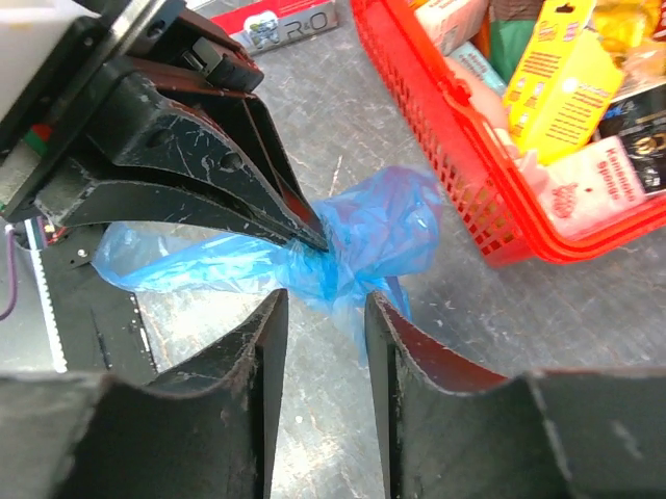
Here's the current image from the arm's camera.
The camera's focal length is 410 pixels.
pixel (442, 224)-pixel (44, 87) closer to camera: pixel (44, 87)
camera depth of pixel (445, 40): 47 cm
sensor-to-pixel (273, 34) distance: 59 cm
